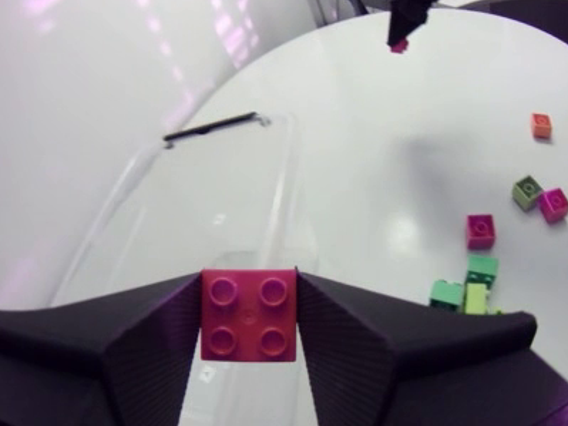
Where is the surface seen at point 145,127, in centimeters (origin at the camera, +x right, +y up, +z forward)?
(-30.3, 18.8, 64.8)

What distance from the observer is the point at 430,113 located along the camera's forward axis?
18.56 inches

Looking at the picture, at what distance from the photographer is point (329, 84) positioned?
2.060 ft

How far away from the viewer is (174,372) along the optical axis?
72 millimetres

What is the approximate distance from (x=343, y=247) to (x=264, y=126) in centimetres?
17.5

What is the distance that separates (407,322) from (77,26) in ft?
2.26

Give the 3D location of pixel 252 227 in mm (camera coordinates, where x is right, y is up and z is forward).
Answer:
(-43, -20, 442)

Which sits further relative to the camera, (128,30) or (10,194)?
(128,30)

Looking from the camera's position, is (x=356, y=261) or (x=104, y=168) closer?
(x=356, y=261)

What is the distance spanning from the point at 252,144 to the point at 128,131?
17.50 inches

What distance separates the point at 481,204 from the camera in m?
0.34

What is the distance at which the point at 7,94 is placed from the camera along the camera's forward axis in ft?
1.20

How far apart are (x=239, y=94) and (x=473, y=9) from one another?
0.81m

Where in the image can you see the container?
(232, 205)

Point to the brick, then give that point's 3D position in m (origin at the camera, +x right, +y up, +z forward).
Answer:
[249,315], at (-0.010, -0.032, 0.098)

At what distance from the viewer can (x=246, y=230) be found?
1.456 feet

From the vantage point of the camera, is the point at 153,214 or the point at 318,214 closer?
the point at 153,214

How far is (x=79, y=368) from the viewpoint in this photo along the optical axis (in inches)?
1.40

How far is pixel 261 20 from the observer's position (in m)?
0.97
